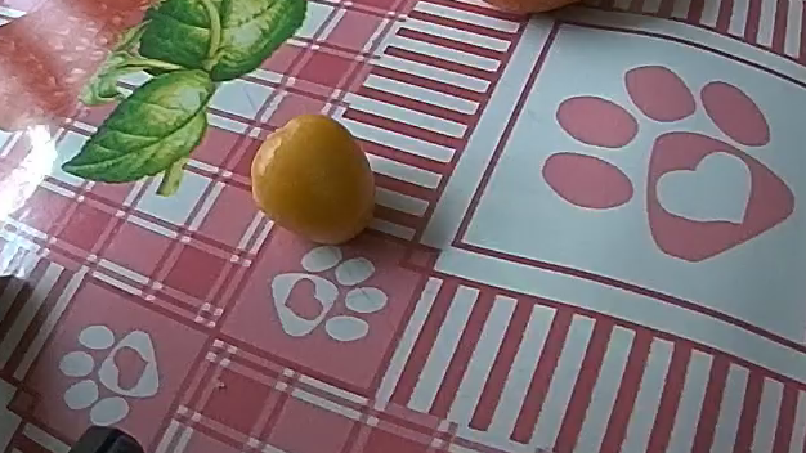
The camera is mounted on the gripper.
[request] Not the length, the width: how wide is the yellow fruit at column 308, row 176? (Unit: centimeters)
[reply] About 2.2 cm
